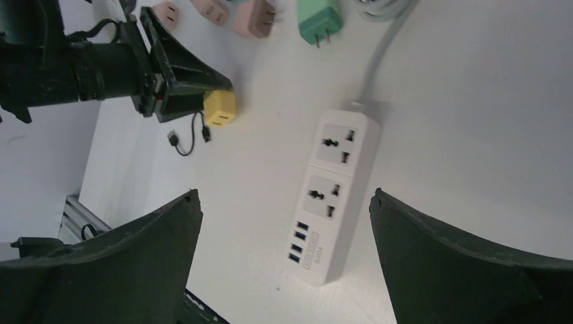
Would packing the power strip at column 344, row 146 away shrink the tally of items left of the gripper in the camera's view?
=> No
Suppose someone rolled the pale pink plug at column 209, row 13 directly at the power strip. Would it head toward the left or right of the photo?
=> Right
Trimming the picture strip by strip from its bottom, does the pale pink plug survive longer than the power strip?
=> Yes
